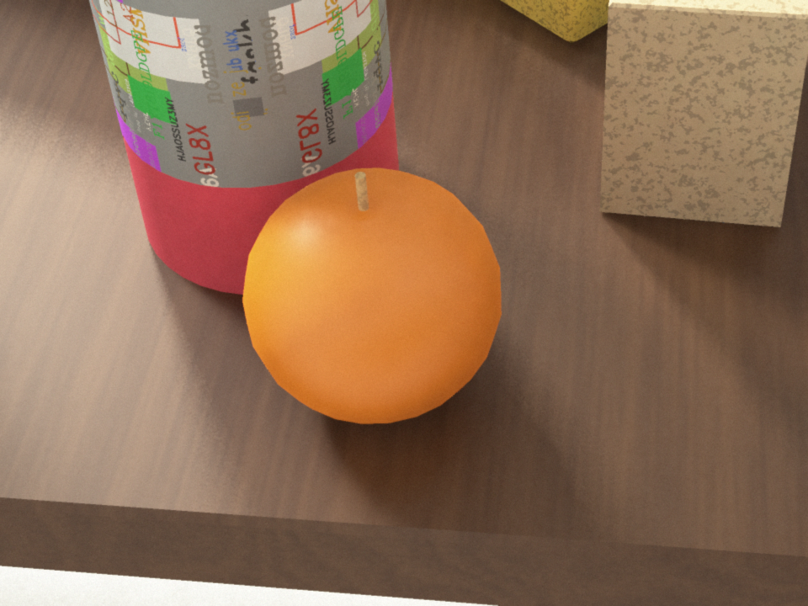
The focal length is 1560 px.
How far off is the surface at (174, 92) from whoever took this picture?
Depth: 38.6 cm.
Based on this photo, what's the distance between the surface at (174, 92) and the surface at (274, 162)?
roughly 3.2 cm
I wonder if the surface at (274, 162) is further away from the camera than the surface at (803, 107). Write 1 for yes and 0 for no.
0
In this picture, how far from the camera is the surface at (799, 4)?
It's 39.2 cm away.
